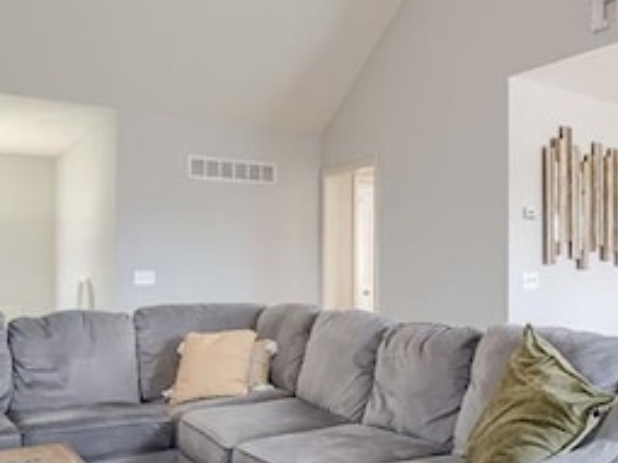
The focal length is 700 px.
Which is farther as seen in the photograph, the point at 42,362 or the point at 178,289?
the point at 178,289

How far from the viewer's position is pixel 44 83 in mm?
5864

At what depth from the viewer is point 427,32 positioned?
555 centimetres

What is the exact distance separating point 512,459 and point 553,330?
2.38ft

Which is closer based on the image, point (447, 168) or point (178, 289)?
point (447, 168)

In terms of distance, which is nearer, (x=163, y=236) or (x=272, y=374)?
(x=272, y=374)

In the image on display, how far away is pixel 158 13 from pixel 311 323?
284cm

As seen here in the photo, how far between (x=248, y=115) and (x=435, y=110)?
1933 mm

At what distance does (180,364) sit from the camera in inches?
157

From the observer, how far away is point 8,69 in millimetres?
5666

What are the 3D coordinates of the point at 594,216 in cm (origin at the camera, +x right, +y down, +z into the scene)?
(214, -11, 501)

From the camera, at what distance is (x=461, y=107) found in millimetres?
5175

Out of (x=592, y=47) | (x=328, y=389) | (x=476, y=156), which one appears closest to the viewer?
(x=328, y=389)

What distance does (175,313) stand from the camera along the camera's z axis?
4250 millimetres

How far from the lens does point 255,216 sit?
22.2 feet

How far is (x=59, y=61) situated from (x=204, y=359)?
9.70 feet

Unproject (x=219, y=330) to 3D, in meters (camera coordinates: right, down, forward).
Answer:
(-0.50, 0.60, 4.25)

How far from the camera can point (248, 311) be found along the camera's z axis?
4.44 m

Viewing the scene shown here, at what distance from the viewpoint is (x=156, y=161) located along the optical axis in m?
6.36

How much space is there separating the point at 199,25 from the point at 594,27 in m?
2.99

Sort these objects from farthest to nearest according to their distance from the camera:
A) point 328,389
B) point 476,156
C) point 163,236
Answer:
1. point 163,236
2. point 476,156
3. point 328,389

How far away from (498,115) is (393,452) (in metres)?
2.92

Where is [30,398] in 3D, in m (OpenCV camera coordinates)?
(-1.39, 0.87, 3.80)
